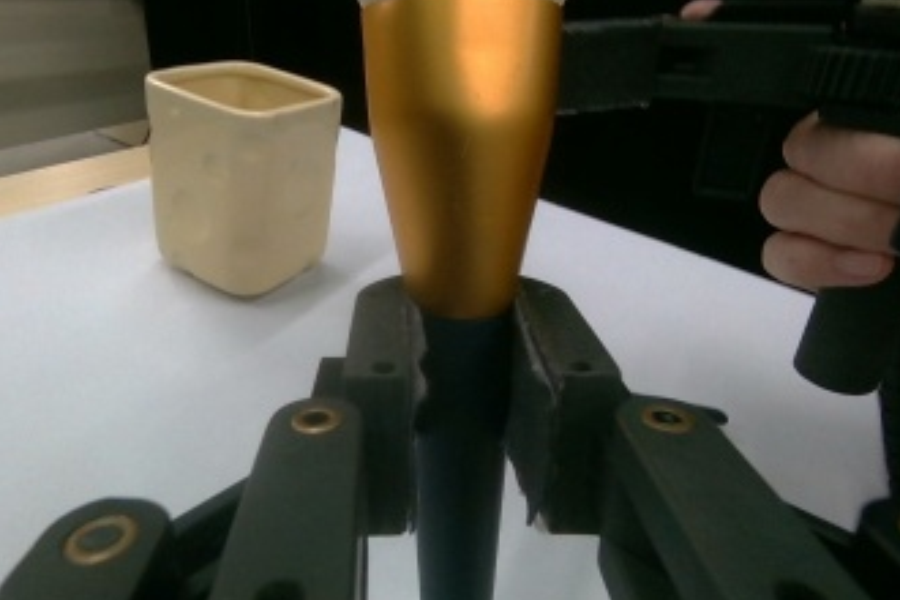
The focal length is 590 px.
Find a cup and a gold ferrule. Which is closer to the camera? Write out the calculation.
Cup: pixel (246, 118), depth ≈ 27.4 cm
Gold ferrule: pixel (462, 45), depth ≈ 6.9 cm
Comparison: 6.9 < 27.4
Closer: gold ferrule
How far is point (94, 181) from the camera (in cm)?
46.7
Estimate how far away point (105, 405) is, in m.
0.254
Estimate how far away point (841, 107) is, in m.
0.159
